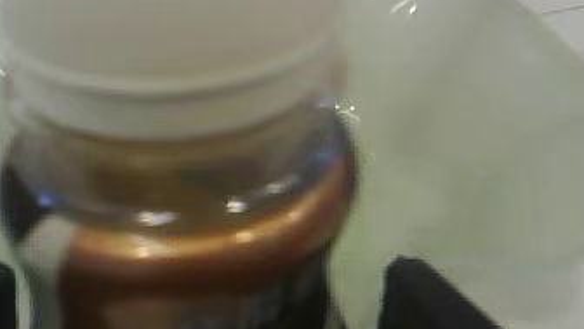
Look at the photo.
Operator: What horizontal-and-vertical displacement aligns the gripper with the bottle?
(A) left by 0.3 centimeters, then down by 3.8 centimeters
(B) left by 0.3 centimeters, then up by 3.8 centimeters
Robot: (B)
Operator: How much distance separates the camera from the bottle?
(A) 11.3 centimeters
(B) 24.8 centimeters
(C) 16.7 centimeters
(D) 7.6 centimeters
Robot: (D)
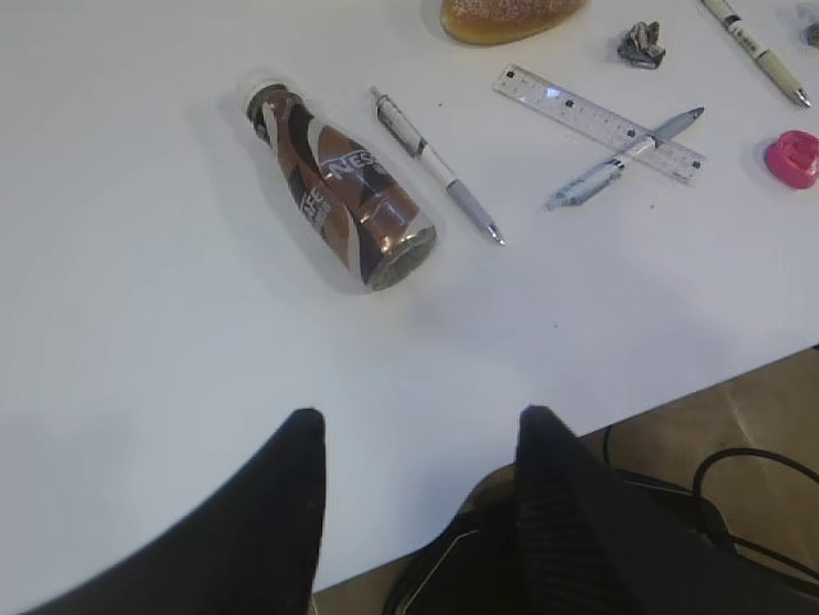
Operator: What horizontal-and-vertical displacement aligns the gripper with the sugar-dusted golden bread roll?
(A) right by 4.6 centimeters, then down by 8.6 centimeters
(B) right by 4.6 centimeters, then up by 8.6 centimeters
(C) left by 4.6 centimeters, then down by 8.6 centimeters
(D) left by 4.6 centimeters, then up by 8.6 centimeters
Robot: (B)
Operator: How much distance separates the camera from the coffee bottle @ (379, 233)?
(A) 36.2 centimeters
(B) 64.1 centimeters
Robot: (A)
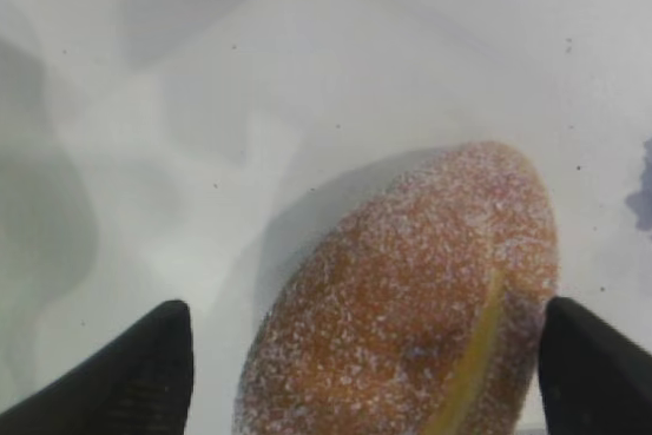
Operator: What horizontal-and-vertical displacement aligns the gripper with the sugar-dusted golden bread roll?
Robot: Right by 0.5 centimeters, then down by 0.5 centimeters
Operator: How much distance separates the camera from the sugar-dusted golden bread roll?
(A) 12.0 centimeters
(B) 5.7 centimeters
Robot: (A)
